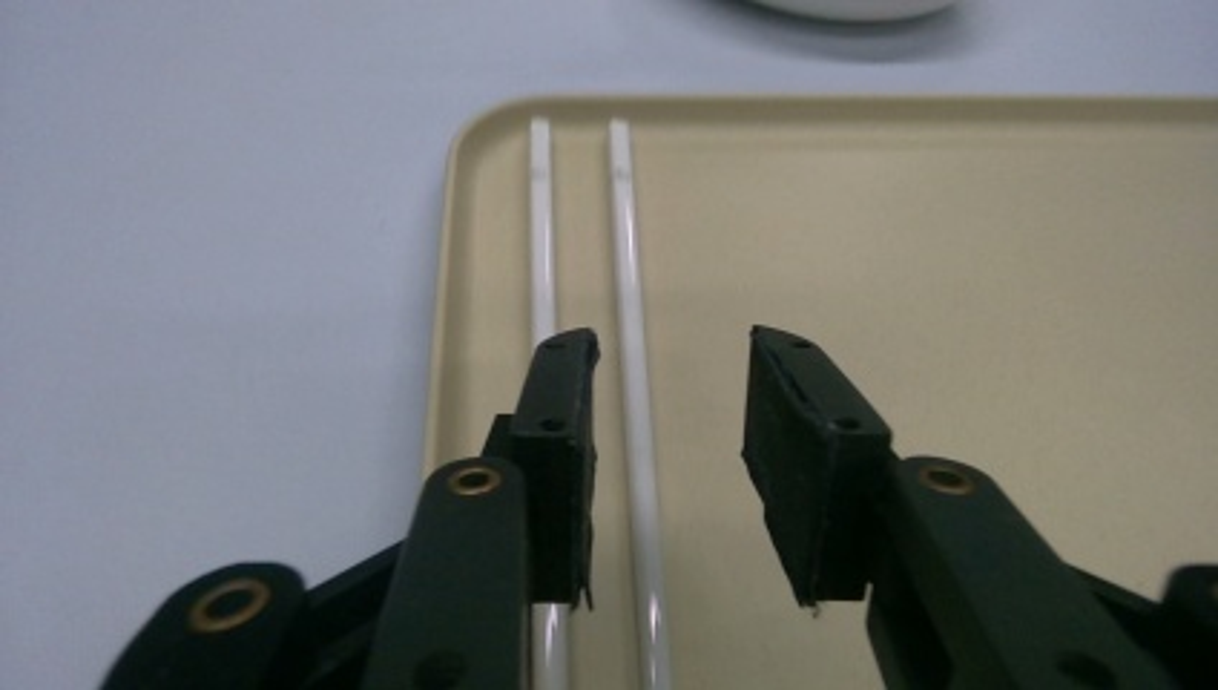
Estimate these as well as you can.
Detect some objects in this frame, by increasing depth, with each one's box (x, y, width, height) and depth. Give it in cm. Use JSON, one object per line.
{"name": "white plastic rod", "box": [529, 118, 40, 572], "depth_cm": 12.5}
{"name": "white plastic rod", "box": [609, 118, 63, 572], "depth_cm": 13.0}
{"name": "beige tray", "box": [425, 98, 793, 592], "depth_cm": 19.4}

